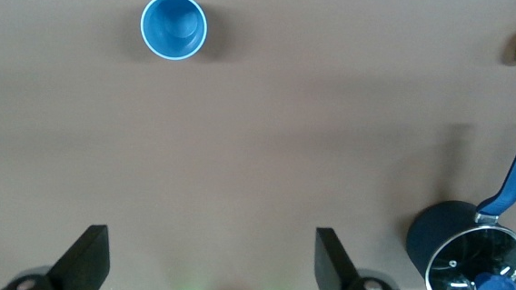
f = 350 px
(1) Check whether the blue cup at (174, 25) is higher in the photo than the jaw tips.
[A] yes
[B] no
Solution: A
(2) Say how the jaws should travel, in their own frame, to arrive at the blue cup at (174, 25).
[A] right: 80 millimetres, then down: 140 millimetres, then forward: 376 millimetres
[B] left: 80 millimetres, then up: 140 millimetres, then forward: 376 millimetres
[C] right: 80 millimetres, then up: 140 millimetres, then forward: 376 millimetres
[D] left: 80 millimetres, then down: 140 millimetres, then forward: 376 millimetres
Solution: B
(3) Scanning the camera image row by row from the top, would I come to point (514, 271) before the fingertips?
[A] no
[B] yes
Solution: A
